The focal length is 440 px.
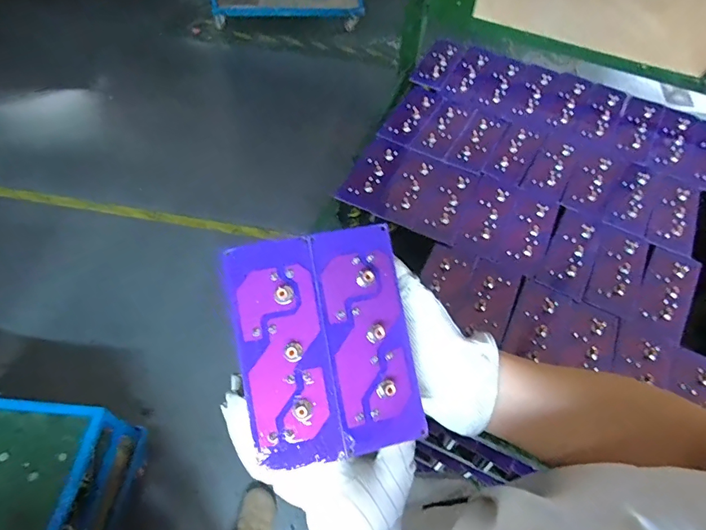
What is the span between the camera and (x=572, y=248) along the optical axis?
55.1 centimetres

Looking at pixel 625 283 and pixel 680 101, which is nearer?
pixel 625 283

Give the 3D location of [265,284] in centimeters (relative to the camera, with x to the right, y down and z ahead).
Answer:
(-5.4, 1.2, 27.2)

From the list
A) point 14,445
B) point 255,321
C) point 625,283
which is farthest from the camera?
point 14,445

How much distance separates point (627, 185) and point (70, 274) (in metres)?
1.750

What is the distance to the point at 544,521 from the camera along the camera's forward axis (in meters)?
0.232

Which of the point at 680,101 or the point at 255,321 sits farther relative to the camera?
the point at 680,101

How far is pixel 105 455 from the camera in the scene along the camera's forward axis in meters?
1.095

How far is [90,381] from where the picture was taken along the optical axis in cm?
142.4

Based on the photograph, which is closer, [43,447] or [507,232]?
[507,232]

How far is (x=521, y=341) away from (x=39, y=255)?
186.9 centimetres

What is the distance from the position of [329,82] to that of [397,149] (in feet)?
6.034

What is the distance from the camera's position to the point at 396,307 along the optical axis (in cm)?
28.4

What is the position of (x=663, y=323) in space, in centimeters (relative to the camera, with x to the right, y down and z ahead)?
(35.3, 6.7, 50.1)

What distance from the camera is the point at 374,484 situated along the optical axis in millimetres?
292

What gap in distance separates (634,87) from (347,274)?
66.8 centimetres

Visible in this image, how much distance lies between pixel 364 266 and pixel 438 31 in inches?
24.43

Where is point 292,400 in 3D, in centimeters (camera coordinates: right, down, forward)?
(-3.6, 8.2, 26.8)

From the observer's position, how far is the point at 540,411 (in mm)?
323

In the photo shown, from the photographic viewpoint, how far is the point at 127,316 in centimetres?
152.1

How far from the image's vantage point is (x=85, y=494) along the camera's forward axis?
101.8cm

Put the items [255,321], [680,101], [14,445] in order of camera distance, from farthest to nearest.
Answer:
1. [14,445]
2. [680,101]
3. [255,321]

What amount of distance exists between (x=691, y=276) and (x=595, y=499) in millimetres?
431
